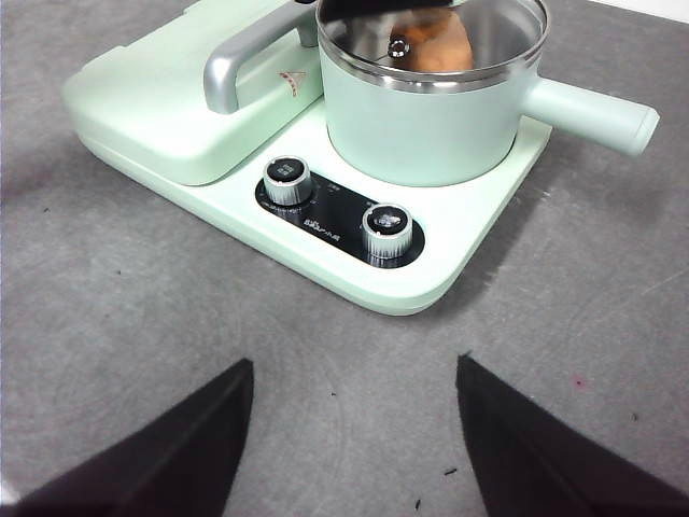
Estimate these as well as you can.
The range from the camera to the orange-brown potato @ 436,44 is 33.2 centimeters.
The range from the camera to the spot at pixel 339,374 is 32.8 centimeters.
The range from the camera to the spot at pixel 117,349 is 34.3 centimeters.
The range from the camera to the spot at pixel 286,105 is 39.1 centimeters.
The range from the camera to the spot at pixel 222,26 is 44.1 centimeters.
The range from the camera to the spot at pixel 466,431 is 11.1 centimeters.
